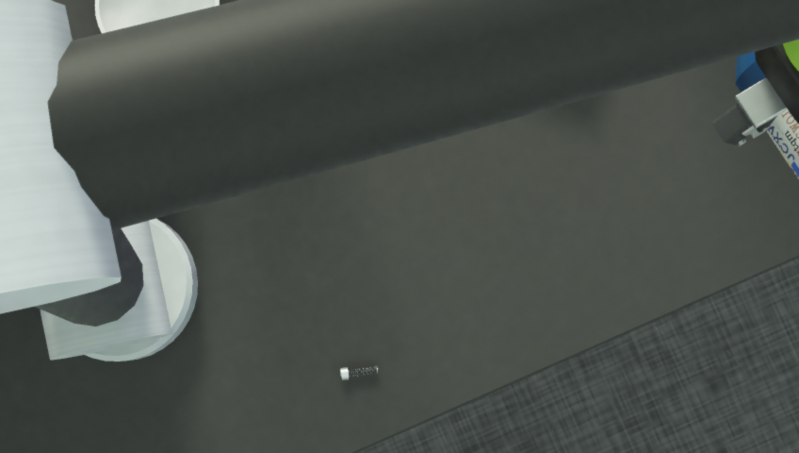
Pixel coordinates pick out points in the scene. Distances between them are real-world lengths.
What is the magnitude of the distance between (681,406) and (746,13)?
128.9cm

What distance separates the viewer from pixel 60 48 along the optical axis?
0.513 meters

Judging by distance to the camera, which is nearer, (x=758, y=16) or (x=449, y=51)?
(x=449, y=51)

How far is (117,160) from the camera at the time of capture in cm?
50.6

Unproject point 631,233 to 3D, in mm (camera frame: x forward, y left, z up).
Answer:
(1183, -177, -5)

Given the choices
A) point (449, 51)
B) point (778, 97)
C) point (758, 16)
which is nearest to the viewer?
point (449, 51)

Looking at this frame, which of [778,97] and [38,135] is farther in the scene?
[778,97]

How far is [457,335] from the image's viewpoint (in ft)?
3.867

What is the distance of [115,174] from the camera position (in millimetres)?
507

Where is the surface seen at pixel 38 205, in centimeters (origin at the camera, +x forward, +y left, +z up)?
(48.8, 11.3, 0.7)

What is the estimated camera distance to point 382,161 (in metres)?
1.189

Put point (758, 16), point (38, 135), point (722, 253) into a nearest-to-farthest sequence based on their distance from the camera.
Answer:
point (38, 135)
point (758, 16)
point (722, 253)

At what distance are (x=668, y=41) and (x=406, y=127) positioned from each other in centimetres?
10.5

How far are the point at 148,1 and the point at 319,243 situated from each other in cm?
22.9

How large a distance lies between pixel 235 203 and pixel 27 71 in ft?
2.274

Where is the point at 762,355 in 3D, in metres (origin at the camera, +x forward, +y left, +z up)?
(1.820, -0.426, -0.151)

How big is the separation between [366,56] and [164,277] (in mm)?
649

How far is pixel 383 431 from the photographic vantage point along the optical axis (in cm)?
117.4

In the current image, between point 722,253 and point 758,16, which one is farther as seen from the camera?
point 722,253

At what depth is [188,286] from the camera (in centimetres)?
115.1

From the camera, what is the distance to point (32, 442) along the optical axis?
3.863 feet

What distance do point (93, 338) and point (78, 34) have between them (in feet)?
0.903

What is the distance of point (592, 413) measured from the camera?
71.56 inches
